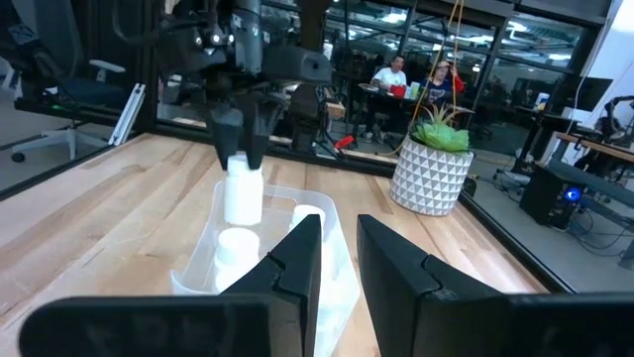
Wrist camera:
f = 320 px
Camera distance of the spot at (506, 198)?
Approximately 325 cm.
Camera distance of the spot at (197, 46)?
Approximately 26 cm.
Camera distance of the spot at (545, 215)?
Approximately 273 cm.
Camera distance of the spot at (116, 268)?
Approximately 33 cm.
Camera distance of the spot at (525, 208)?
Approximately 295 cm.
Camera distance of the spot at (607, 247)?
Approximately 261 cm.
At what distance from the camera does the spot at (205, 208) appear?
Approximately 48 cm.
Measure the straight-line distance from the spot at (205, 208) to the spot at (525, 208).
Approximately 325 cm.
